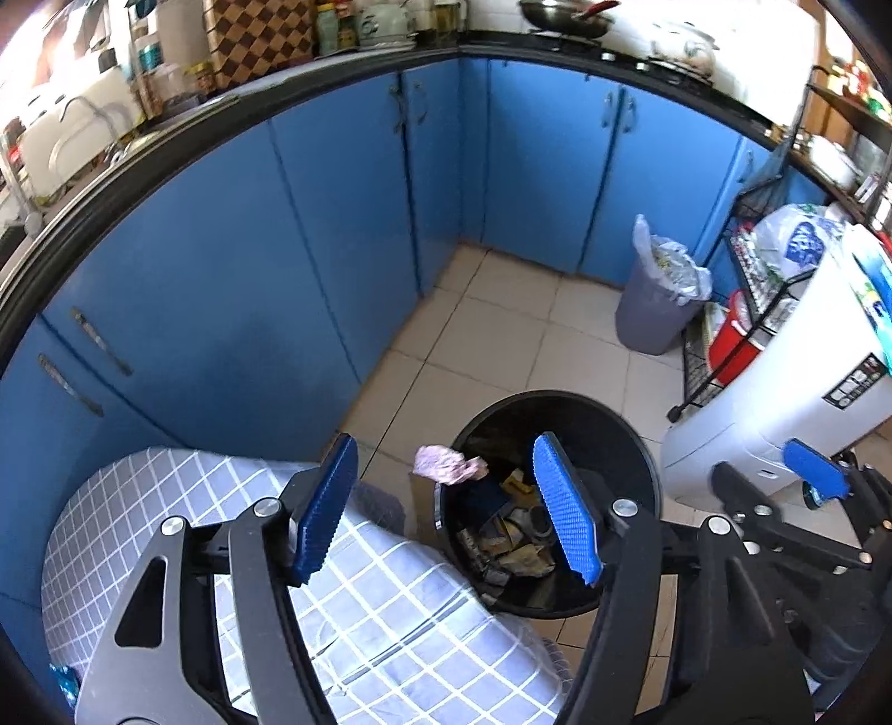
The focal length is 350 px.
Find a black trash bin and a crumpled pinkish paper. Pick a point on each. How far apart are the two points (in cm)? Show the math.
Black trash bin: at (641, 446), depth ~ 29.1 cm
Crumpled pinkish paper: at (449, 464), depth ~ 26.9 cm
Gap across the image ~ 18.9 cm
Depth gap = 29.1 - 26.9 = 2.2 cm
Straight-line distance = sqrt(gap across the image**2 + depth gap**2) = sqrt(18.9**2 + 2.2**2) = 19.0 cm
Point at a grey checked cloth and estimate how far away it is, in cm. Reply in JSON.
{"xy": [168, 502], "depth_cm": 19.0}
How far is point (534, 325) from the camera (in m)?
1.062
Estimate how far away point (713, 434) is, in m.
0.582
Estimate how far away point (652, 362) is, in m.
0.973
